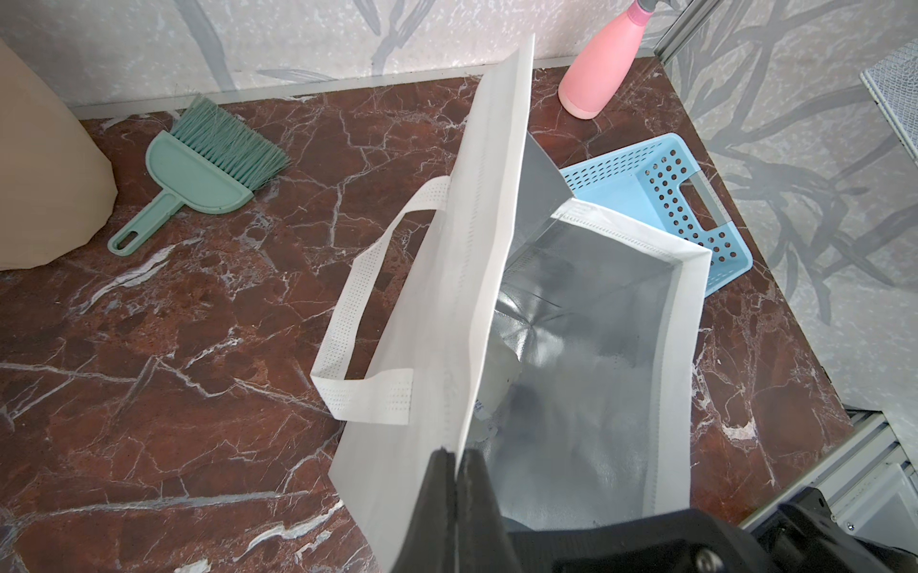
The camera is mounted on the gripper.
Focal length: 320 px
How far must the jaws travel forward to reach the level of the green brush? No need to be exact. 340 mm
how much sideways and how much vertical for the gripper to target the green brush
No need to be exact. left by 290 mm; up by 40 mm
